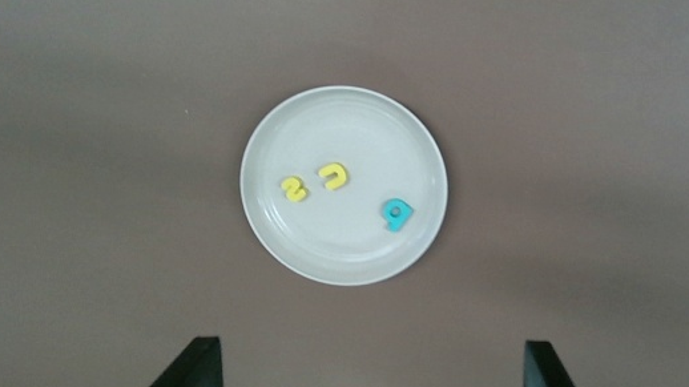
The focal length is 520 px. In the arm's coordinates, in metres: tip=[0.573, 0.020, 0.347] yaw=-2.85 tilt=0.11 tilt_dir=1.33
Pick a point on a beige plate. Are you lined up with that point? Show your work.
Beige plate: at (342, 250)
Going straight down, the gripper lands at: (416, 152)
Error right in the picture ≈ -0.076 m
Error up in the picture ≈ -0.104 m
Picture right, in the arm's axes = (cos(yaw), sin(yaw)) = (cos(-2.85), sin(-2.85)) = (-0.958, -0.287)
Picture up, in the arm's axes = (-sin(yaw), cos(yaw)) = (0.287, -0.958)
Move = error right × picture right + error up × picture up = -0.076 × (-0.958, -0.287) + (-0.104) × (0.287, -0.958) = (0.043, 0.121) m
New position = tip + move = (0.573, 0.020) + (0.043, 0.121) = (0.616, 0.141) m
Distance to move = √(0.043² + 0.121²) = 0.128 m
Lined up (within 0.02 m)? 0.128 ≥ 0.02, so no
